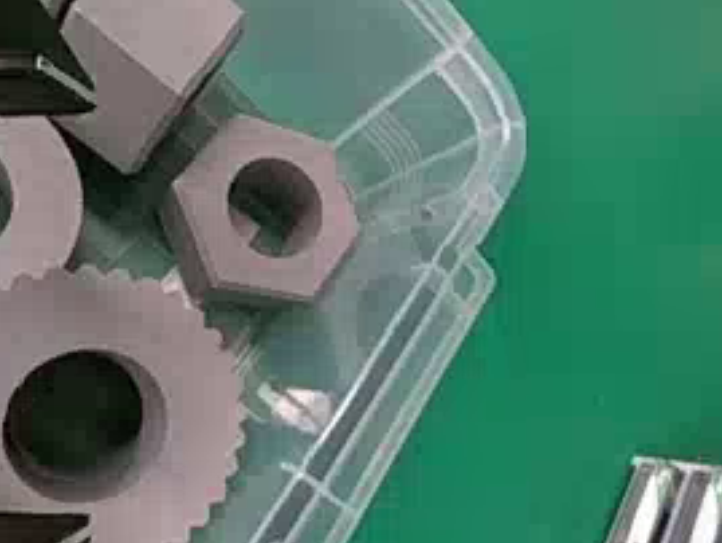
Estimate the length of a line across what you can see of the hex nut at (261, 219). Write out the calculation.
Physical size ≈ 8.3 cm
Edge pixels: (188, 168), (333, 270)
Apparent size = sqrt((333 - 188)^2 + (270 - 168)^2) = 177 px
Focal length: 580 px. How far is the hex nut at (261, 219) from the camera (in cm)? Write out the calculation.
Distance from the camera = focal length * physical size / apparent size = 580 * 8.3 / 177 = 27.2 cm
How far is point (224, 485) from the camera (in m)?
0.208
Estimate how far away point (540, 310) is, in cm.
45.0
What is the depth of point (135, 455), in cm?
21.9
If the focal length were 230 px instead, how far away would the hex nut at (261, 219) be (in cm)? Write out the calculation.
Distance from the camera = focal length * physical size / apparent size = 230 * 8.3 / 177 = 10.8 cm
